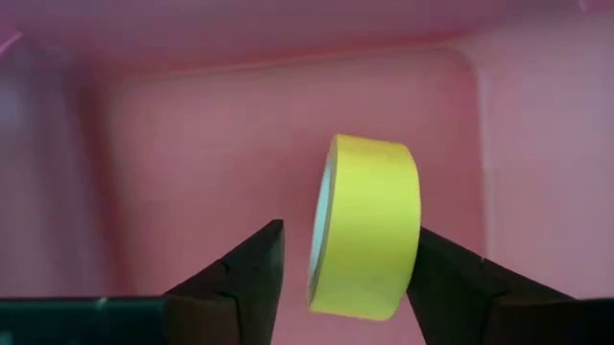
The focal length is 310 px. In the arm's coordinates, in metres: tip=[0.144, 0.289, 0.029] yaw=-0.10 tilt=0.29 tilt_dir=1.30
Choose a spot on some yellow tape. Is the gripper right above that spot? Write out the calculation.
Yellow tape: at (365, 227)
Where the gripper would land: (338, 230)
Gap right in the image: about 0.002 m
Gap up in the image: about 0.007 m
Image right, in the arm's axes = (cos(yaw), sin(yaw)) = (cos(-0.10), sin(-0.10)) = (0.995, -0.100)
Image up, in the arm's axes = (-sin(yaw), cos(yaw)) = (0.100, 0.995)
Move = gap right * image right + gap up * image up = 0.002 * (0.995, -0.100) + 0.007 * (0.100, 0.995) = (0.003, 0.007) m
Target = tip + move = (0.144, 0.289) + (0.003, 0.007) = (0.147, 0.296) m
Length of the move = sqrt(0.003^2 + 0.007^2) = 0.008 m
Lined up (within 0.02 m)? 0.008 < 0.02, so yes
